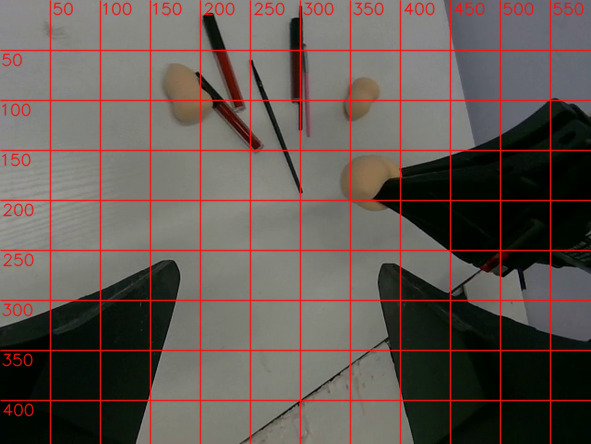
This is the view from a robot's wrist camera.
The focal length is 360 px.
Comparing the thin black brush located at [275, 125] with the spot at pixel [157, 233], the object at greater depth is the thin black brush located at [275, 125].
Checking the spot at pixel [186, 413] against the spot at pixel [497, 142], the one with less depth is the spot at pixel [497, 142].
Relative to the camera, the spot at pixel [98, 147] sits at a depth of 322 mm.
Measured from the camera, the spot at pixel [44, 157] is 300 mm away.
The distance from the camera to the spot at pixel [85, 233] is 314 mm.
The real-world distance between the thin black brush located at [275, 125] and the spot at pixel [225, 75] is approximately 77 mm.
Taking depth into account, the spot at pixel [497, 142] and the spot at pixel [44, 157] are 345 mm apart.
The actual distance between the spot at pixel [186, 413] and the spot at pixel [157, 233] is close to 182 mm.
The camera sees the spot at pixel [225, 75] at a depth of 385 mm.
